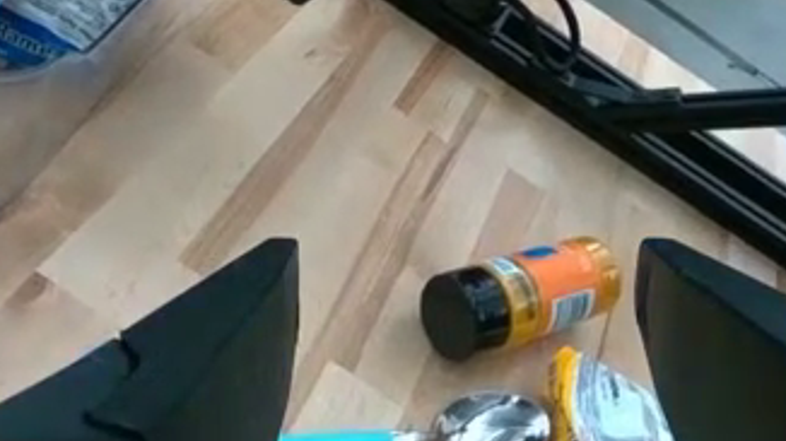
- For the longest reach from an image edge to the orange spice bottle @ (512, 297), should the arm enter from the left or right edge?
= left
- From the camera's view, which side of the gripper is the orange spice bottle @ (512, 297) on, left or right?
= right
